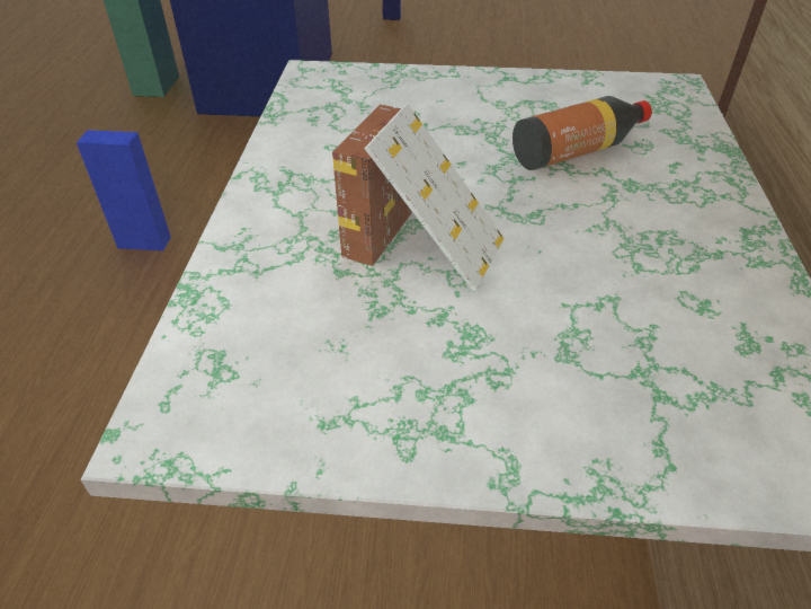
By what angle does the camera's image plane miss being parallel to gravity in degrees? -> 44
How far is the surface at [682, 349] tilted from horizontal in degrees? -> 0
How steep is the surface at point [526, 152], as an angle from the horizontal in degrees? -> 90
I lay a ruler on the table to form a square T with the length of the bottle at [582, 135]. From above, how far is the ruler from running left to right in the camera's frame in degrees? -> 63
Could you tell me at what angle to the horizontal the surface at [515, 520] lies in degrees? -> 90
